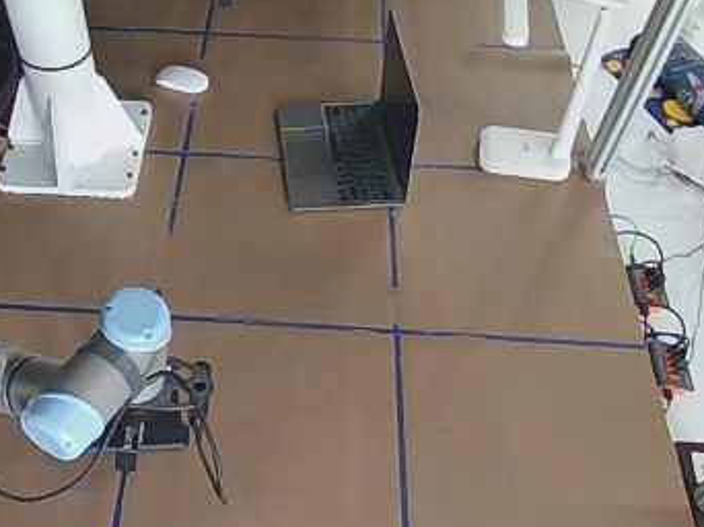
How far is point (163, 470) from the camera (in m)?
1.094
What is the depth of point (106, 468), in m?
1.098
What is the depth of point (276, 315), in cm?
125.7
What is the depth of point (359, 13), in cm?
177.1
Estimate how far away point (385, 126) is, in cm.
151.4
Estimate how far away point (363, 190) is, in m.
1.416
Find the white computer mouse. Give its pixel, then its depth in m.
(169, 77), 1.586 m
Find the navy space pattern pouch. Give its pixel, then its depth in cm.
(690, 89), 172.3 cm
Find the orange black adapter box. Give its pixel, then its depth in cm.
(649, 285), 137.9 cm
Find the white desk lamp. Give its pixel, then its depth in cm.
(505, 151), 145.2 cm
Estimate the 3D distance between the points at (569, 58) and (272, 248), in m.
0.836
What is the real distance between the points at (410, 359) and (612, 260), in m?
0.425
